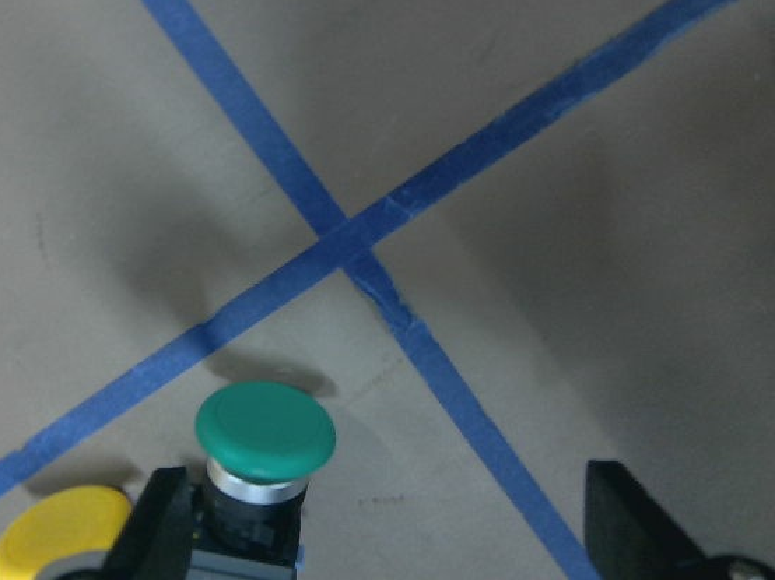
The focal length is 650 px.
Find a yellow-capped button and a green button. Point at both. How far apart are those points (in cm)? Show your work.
Yellow-capped button: at (80, 520), depth ~ 18.3 cm
Green button: at (266, 432), depth ~ 17.1 cm
Difference in the image plane ~ 6.1 cm
Depth difference = 18.3 - 17.1 = 1.2 cm
Straight-line distance = sqrt(difference in the image plane**2 + depth difference**2) = sqrt(6.1**2 + 1.2**2) = 6.2 cm
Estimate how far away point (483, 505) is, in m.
0.193
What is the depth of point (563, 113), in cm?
16.9
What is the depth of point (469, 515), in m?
0.194
